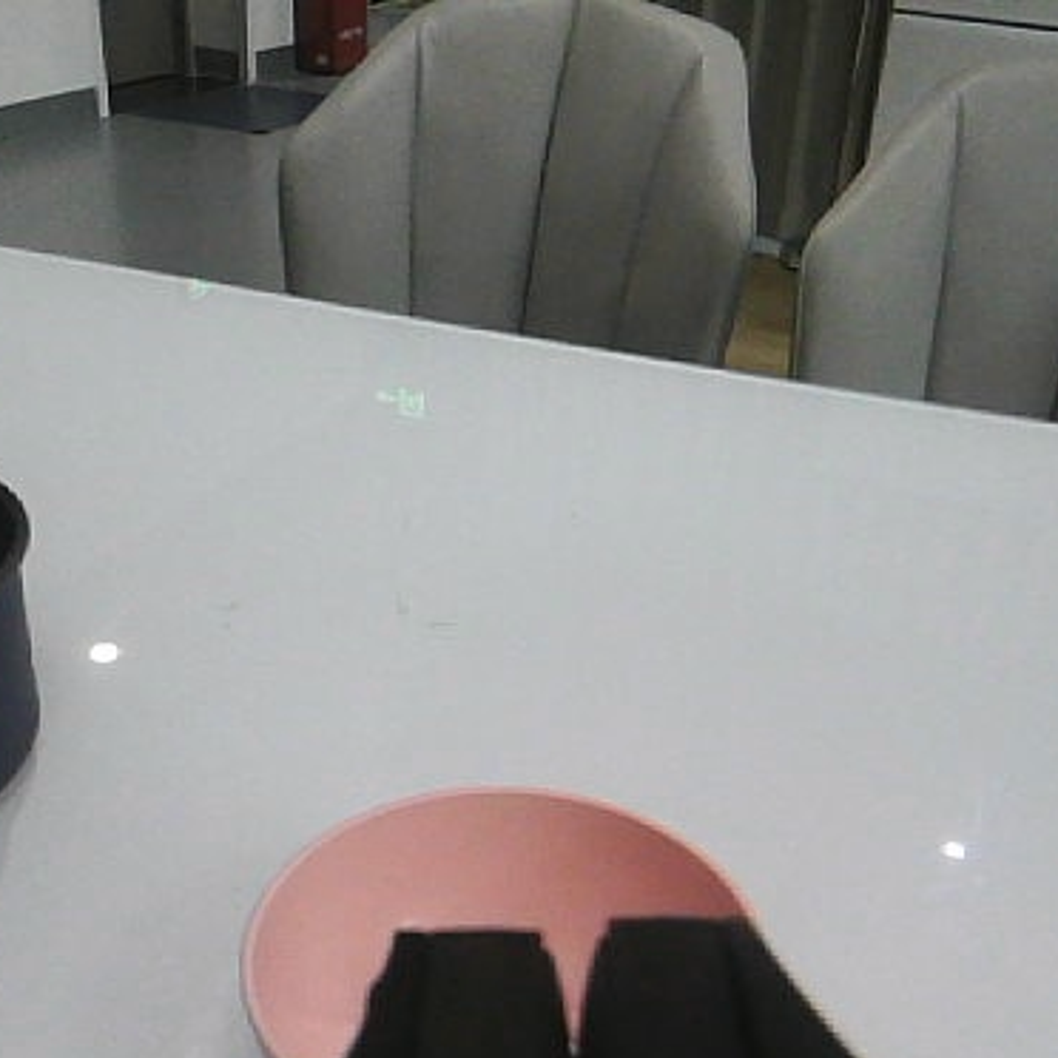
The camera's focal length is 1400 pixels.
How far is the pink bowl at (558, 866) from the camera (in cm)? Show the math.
Real size ≈ 13.6 cm
Opposite edges: (243, 987), (688, 847)
Apparent size = sqrt((688 - 243)^2 + (987 - 847)^2) = 467 px
Depth = focal length * real size / apparent size = 1400 * 13.6 / 467 = 40.8 cm
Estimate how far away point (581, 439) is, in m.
0.817
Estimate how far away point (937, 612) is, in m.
0.659
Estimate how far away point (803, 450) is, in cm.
82.3
